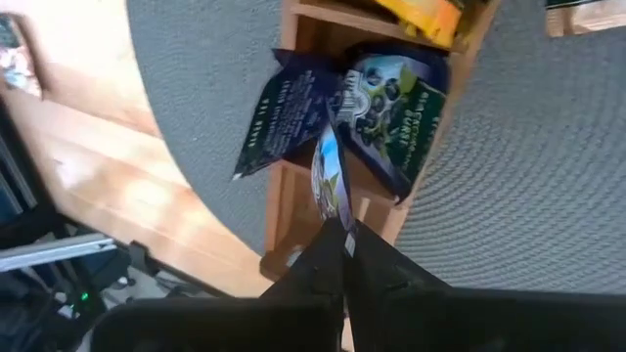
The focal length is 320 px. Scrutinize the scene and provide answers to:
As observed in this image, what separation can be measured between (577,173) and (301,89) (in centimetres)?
14.8

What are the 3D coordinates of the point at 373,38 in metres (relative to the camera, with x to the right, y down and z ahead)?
(0.031, -0.069, 0.156)

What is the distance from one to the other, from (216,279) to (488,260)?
0.949 feet

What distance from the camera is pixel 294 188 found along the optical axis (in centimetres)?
20.2

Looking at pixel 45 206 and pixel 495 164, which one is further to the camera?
pixel 45 206

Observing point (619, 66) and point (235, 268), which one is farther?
point (235, 268)

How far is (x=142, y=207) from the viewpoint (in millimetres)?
361

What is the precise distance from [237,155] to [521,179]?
0.635ft

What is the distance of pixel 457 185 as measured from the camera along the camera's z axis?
7.54 inches

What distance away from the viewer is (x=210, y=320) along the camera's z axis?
35 millimetres

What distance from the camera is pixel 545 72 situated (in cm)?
14.5

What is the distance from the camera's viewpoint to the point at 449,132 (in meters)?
0.18

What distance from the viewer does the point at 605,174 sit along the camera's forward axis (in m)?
0.16

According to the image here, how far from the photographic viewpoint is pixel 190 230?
34.3cm

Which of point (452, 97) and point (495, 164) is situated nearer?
point (452, 97)

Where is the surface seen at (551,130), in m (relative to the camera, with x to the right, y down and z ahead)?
(0.120, -0.024, 0.156)

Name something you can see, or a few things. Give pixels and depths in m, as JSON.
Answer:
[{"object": "dark blue sachet", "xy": [331, 181], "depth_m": 0.108}]
